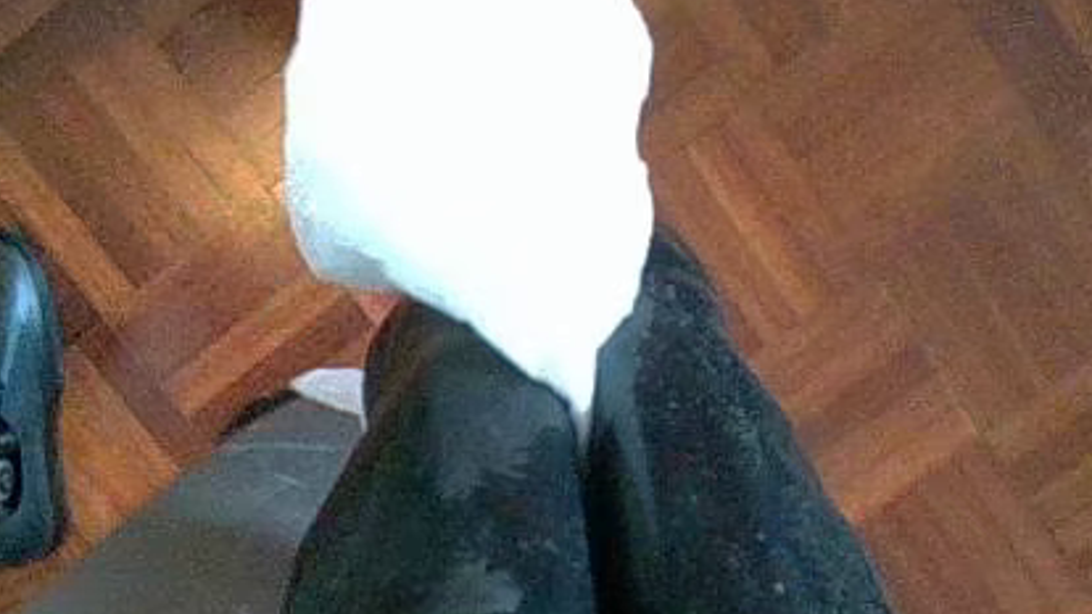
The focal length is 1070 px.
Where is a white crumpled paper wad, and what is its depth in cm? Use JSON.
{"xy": [468, 135], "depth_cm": 6.6}
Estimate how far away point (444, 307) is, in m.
0.068
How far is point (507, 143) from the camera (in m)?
0.067
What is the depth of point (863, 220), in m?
0.664
